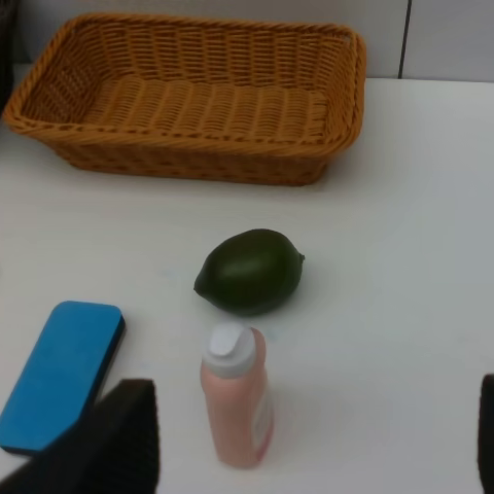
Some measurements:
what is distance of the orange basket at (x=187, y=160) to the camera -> It's about 50.5 centimetres away.
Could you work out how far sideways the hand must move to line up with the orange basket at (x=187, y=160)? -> About 9.3 centimetres left.
